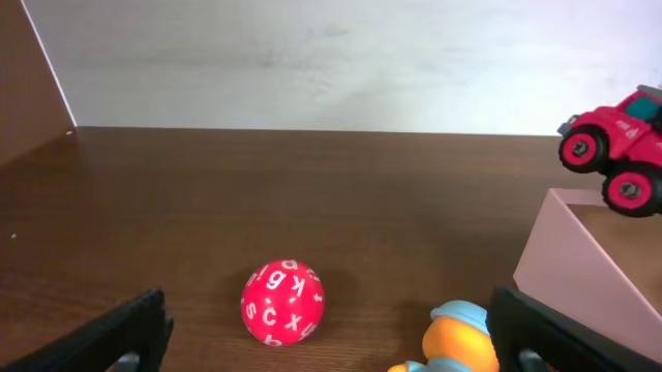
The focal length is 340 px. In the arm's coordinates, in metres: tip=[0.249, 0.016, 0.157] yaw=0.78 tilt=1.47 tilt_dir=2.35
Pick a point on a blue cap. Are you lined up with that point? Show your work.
Blue cap: at (462, 312)
Where the gripper would land if lowered straight down: below the picture
Offset right in the picture ≈ 0.090 m
Offset up in the picture ≈ 0.088 m
Picture right, in the arm's axes = (cos(yaw), sin(yaw)) = (cos(0.78), sin(0.78)) = (0.711, 0.703)
Picture up, in the arm's axes = (-sin(yaw), cos(yaw)) = (-0.703, 0.711)
Move = offset right * picture right + offset up * picture up = 0.090 * (0.711, 0.703) + 0.088 * (-0.703, 0.711) = (0.002, 0.126) m
Goal = tip + move = (0.249, 0.016) + (0.002, 0.126) = (0.251, 0.142) m
Length of the move = sqrt(0.002^2 + 0.126^2) = 0.126 m
Lined up (within 0.02 m)? 0.126 >= 0.02, so no
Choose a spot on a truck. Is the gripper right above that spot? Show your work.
Truck: at (621, 145)
Where the gripper would land if lowered straight down: below the picture
Offset right in the picture ≈ 0.184 m
Offset up in the picture ≈ 0.132 m
Picture right, in the arm's axes = (cos(yaw), sin(yaw)) = (cos(0.78), sin(0.78)) = (0.711, 0.703)
Picture up, in the arm's axes = (-sin(yaw), cos(yaw)) = (-0.703, 0.711)
Move = offset right * picture right + offset up * picture up = 0.184 * (0.711, 0.703) + 0.132 * (-0.703, 0.711) = (0.038, 0.223) m
Goal = tip + move = (0.249, 0.016) + (0.038, 0.223) = (0.287, 0.239) m
Length of the move = sqrt(0.038^2 + 0.223^2) = 0.226 m
Lined up (within 0.02 m)? 0.226 >= 0.02, so no
